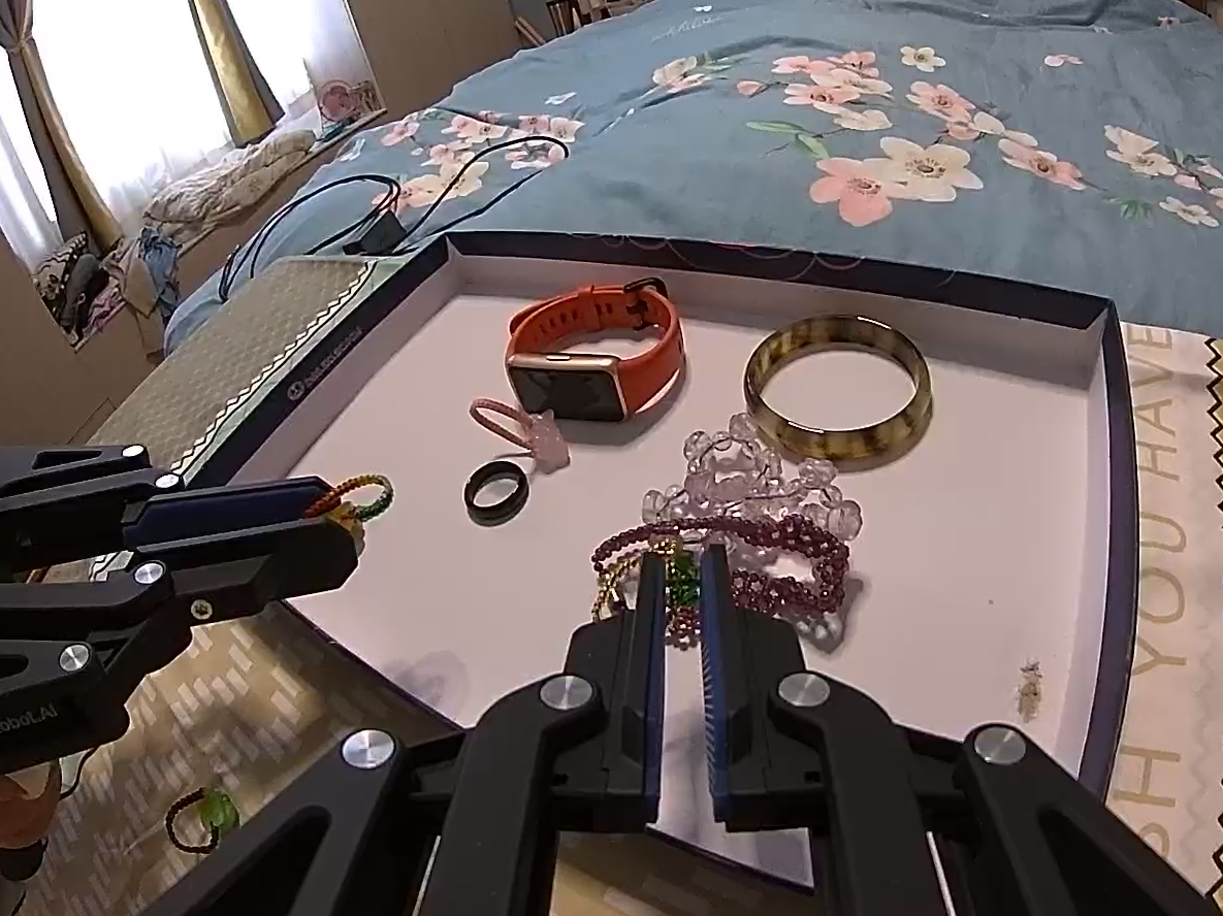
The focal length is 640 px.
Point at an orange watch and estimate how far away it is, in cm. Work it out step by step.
Location: (596, 387)
Endpoints: (506, 367), (682, 343)
Apparent size = √((682 - 506)² + (367 - 343)²) = 178 px
Real size ≈ 6.2 cm
Depth = focal length × real size / apparent size = 640 × 6.2 / 178 = 22.3 cm
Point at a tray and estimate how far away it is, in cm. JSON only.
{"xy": [996, 546], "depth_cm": 15.7}
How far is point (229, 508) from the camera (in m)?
0.129
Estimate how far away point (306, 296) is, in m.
0.365
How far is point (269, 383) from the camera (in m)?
0.293
